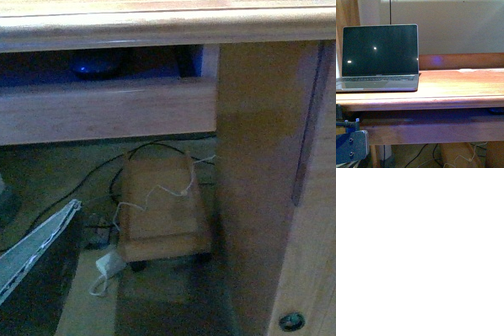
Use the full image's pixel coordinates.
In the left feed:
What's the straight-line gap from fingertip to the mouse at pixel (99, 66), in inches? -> Approx. 9.1 in
